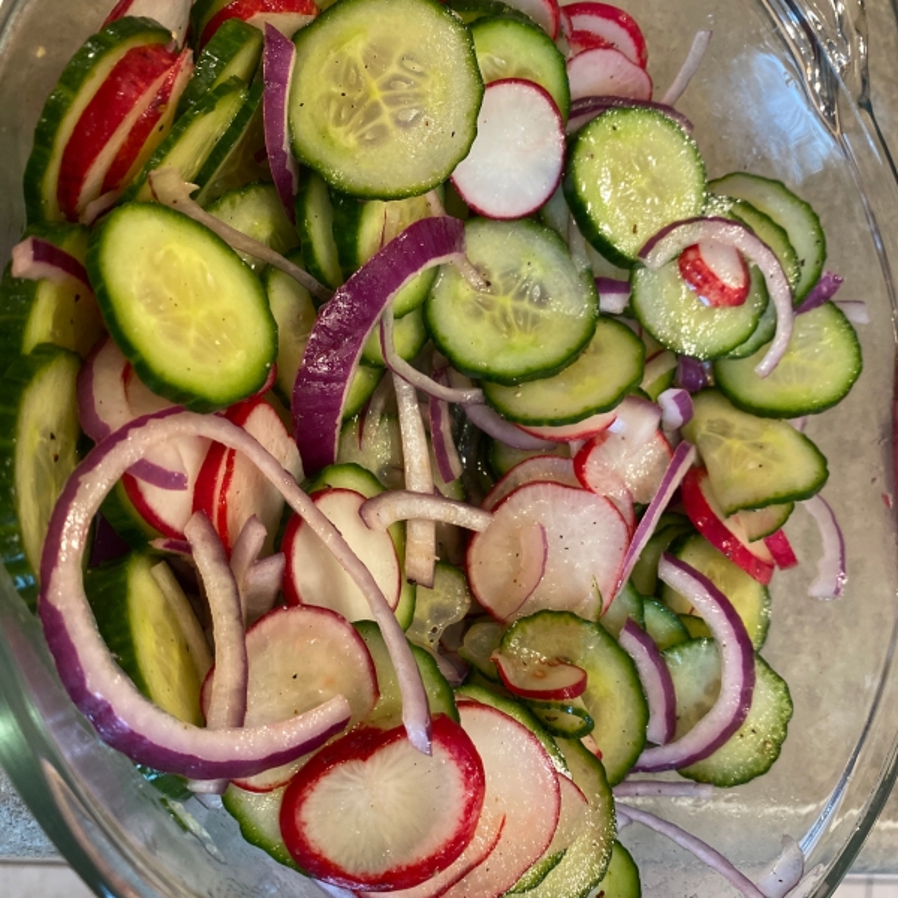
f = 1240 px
I need the width of the red onion slice at x=120, y=693. Tell me briefly.
Somewhere near 7.0 cm.
What is the true 3D distance from the cucumber slice at x=181, y=307 to the red onion slice at x=120, y=693? Tell me briefly.
Roughly 7.8 cm in a straight line.
How far back from the lens is the cucumber slice at x=181, y=307? Tell me briefly.
Maybe 25.5 cm.
The cucumber slice at x=181, y=307: how long? Tell me briefly.
That's around 4.7 cm.
